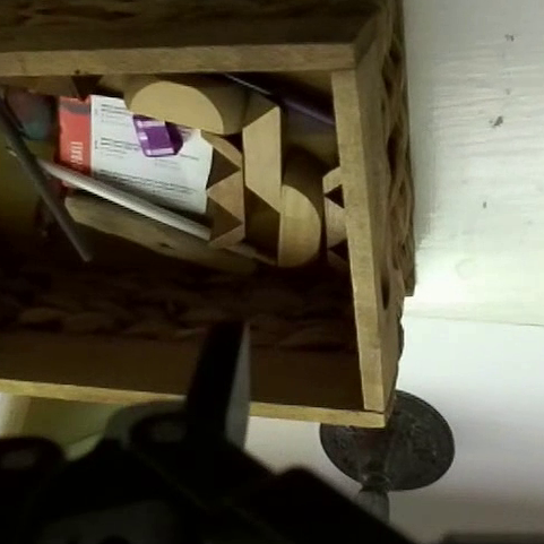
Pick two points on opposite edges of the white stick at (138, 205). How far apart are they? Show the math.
Actual size ≈ 10.8 cm
Edges: (38, 163), (210, 235)
Size in the image = √((210 − 38)² + (235 − 163)²) = 186 px
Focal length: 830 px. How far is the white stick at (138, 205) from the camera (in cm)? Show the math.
Distance = focal length × actual size ÷ size in the image = 830 × 10.8 ÷ 186 = 48.2 cm
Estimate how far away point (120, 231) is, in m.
0.501
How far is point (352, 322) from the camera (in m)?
0.468
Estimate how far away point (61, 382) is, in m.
0.448
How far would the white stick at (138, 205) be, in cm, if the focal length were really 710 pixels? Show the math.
Distance = focal length × actual size ÷ size in the image = 710 × 10.8 ÷ 186 = 41.2 cm
